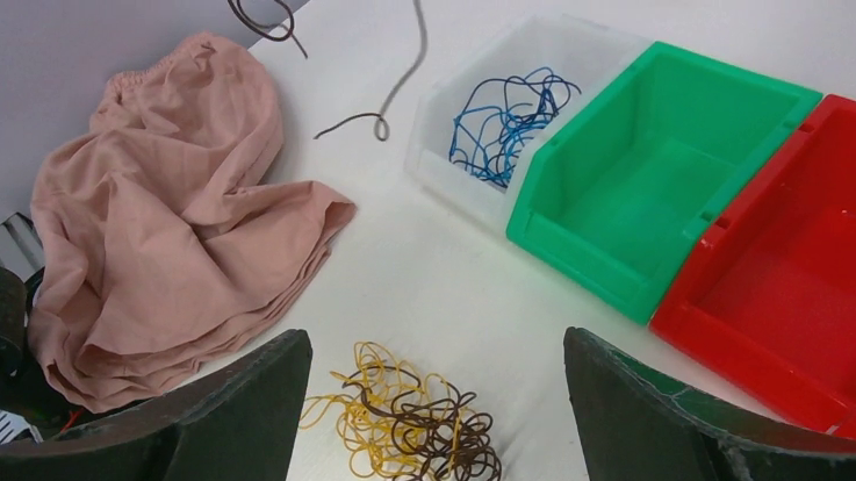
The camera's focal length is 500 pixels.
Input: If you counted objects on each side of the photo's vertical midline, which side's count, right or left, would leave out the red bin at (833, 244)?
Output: left
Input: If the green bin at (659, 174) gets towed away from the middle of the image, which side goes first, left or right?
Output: right
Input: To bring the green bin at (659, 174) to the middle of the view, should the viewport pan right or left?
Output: right
